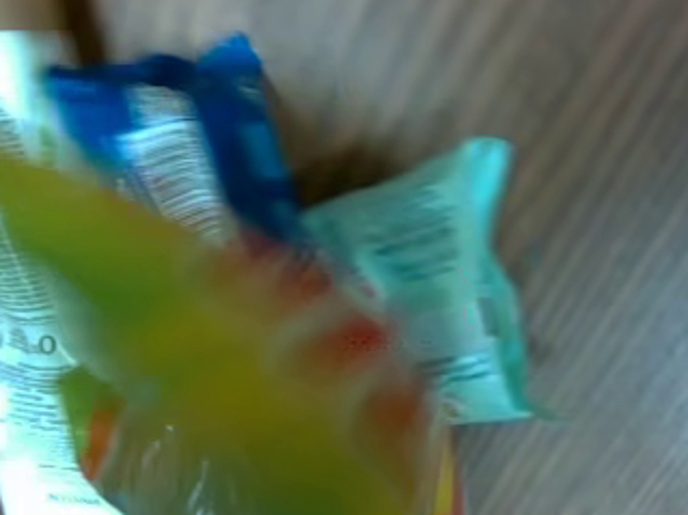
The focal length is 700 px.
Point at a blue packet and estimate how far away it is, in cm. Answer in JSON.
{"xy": [164, 113], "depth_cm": 17.3}
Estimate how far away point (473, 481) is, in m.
0.237
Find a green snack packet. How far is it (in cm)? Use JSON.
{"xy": [404, 233], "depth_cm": 18.3}
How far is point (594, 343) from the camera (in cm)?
21.5
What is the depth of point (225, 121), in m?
0.178
